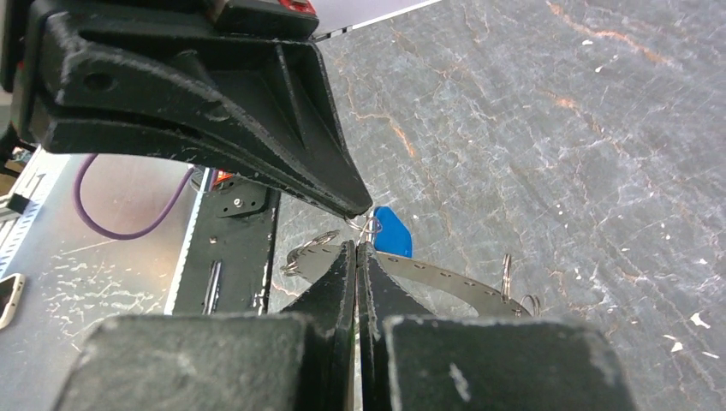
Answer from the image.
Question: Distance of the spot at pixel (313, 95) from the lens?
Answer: 172 mm.

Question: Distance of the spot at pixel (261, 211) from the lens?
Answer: 445 mm.

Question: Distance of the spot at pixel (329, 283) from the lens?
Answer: 99 mm.

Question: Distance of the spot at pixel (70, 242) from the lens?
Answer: 545 mm.

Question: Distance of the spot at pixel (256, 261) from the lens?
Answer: 412 mm.

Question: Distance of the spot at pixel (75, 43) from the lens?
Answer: 93 mm.

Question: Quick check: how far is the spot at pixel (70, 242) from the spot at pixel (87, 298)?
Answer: 128 mm.

